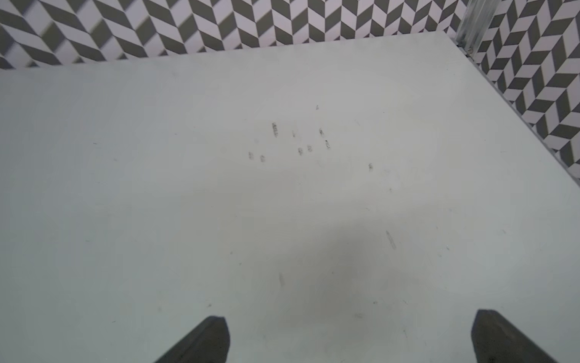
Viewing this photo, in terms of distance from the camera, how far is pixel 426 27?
0.409 meters

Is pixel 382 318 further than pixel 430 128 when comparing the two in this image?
No

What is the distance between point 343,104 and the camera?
1.050 ft

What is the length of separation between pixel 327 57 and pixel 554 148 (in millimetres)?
349

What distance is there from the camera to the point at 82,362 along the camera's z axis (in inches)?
7.59

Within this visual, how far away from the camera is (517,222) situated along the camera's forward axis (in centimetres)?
22.0

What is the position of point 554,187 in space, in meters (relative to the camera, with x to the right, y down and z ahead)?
(0.289, 0.006, 0.241)

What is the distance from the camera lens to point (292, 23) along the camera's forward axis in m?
0.389

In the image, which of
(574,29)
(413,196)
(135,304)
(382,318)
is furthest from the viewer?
(574,29)

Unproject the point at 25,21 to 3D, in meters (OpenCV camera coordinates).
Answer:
(-0.325, -0.187, 0.366)

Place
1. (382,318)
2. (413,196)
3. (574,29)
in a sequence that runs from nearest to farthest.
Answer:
(382,318) < (413,196) < (574,29)

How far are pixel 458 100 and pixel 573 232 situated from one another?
0.616 feet

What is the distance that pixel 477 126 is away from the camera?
0.953ft

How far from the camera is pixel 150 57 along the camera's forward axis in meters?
0.408

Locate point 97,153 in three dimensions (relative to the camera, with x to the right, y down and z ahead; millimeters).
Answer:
(-194, -27, 294)

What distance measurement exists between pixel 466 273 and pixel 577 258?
0.111 m

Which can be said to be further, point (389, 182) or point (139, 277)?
point (389, 182)

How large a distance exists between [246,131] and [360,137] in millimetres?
132

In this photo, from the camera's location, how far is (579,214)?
221 mm

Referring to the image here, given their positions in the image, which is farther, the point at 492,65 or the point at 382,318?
the point at 492,65

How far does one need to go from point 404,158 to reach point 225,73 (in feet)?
0.865

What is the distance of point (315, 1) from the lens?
14.54 inches

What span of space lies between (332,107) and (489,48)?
323 mm
